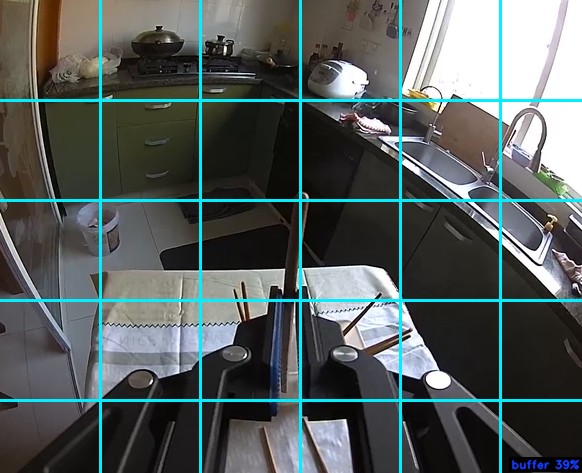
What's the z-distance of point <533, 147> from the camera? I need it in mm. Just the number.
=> 1055
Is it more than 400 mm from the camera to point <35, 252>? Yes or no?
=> Yes.
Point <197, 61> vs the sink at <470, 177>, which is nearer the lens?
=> sink at <470, 177>
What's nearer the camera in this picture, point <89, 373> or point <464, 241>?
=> point <89, 373>
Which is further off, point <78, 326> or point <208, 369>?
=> point <78, 326>
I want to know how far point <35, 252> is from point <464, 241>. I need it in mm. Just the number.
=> 1568
